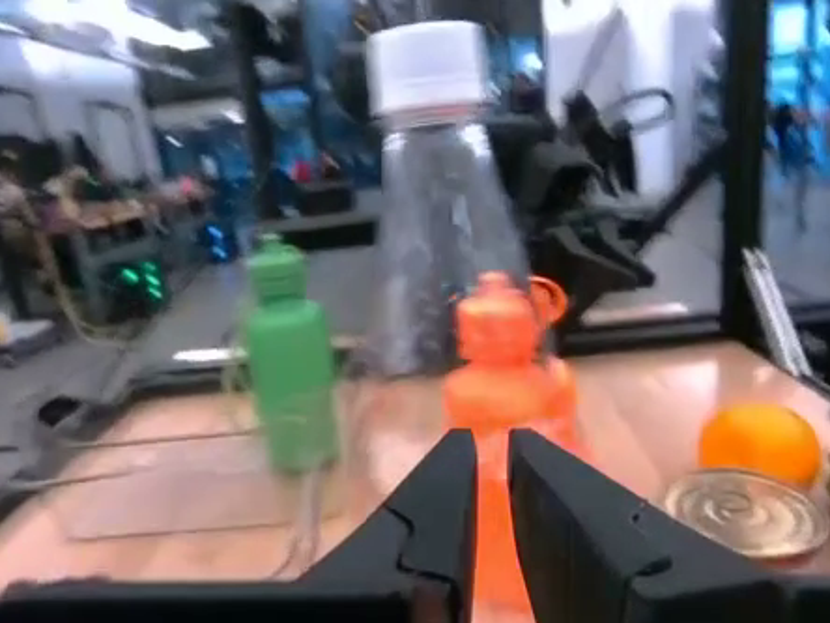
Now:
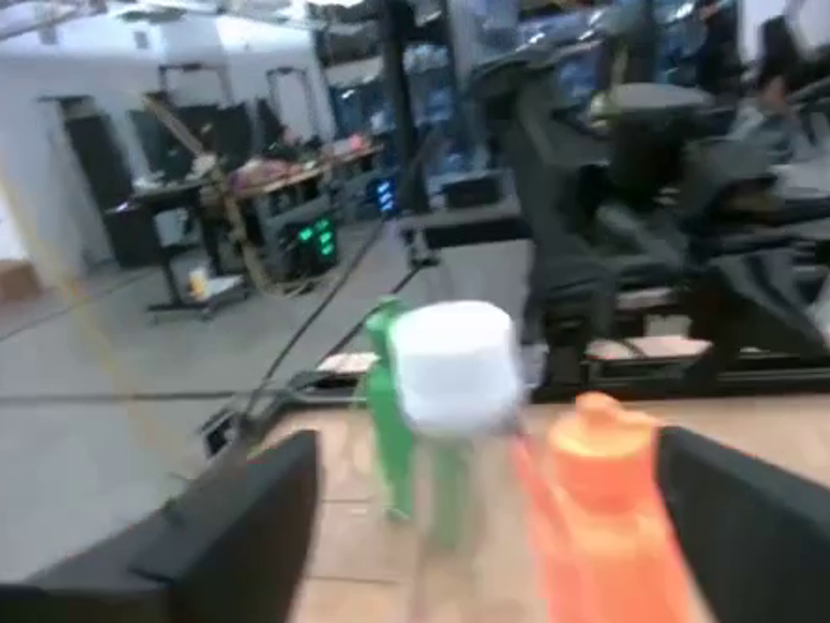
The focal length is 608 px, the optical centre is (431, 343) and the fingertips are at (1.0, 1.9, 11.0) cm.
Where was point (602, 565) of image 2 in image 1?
[507, 400]
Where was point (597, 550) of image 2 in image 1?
[502, 391]
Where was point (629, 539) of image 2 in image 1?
[524, 382]
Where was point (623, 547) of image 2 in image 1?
[520, 387]
